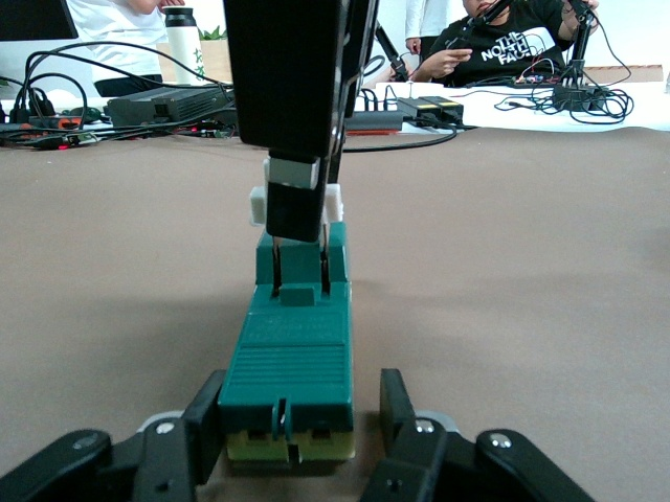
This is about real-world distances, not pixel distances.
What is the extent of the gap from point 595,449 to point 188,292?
0.208m

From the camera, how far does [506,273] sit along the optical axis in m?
0.247

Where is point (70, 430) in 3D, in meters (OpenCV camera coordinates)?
(-0.103, 0.067, 0.155)

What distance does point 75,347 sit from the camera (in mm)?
198

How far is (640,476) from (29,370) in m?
0.247

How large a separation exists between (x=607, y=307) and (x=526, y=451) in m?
0.147

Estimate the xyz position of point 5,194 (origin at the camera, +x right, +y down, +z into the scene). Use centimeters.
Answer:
(-34.2, -6.3, 41.4)

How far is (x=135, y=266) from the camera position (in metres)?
0.270

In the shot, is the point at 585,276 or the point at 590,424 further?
the point at 585,276

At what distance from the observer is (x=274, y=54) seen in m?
0.115

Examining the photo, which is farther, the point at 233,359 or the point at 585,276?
the point at 585,276

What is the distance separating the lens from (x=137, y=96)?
684mm

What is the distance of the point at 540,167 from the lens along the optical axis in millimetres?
435

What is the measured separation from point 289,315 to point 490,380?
8.9 centimetres

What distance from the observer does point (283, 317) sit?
6.41 inches

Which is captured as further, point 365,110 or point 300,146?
point 365,110

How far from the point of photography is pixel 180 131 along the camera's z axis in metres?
0.634

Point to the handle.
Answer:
(257,205)

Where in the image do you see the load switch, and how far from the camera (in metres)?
(293, 356), 0.144 metres
